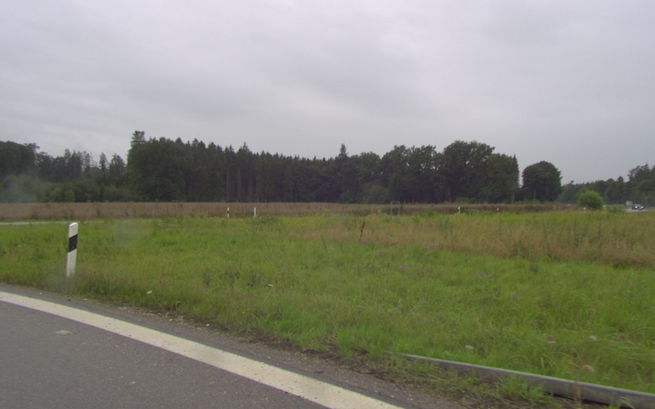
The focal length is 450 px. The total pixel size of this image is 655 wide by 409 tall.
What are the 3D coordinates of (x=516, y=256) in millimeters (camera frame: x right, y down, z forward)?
(4330, 1153, 10256)

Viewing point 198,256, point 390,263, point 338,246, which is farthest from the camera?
point 338,246

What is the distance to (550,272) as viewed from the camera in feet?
26.4

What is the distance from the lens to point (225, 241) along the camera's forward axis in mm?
12759

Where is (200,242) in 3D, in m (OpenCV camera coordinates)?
(-3.68, 1.07, 13.13)

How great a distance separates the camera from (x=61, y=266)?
9348 mm

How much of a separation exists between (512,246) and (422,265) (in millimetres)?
3229

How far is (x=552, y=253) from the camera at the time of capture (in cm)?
981

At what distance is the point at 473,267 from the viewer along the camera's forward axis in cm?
861

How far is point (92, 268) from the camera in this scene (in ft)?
32.2

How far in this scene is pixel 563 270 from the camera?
806cm

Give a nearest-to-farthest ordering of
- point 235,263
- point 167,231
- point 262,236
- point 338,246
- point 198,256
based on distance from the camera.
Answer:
point 235,263 → point 198,256 → point 338,246 → point 262,236 → point 167,231

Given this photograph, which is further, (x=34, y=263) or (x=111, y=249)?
(x=111, y=249)

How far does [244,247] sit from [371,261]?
4.55 m

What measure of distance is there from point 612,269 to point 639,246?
235 centimetres

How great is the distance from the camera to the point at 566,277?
7460mm

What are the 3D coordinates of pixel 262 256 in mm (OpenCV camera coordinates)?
(-1542, 1194, 10803)

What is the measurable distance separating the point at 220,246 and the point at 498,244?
7280 mm

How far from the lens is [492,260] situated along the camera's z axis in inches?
371

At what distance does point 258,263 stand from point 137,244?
5134 millimetres

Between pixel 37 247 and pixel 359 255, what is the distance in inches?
388

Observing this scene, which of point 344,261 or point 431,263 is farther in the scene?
point 344,261

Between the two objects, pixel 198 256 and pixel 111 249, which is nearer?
pixel 198 256
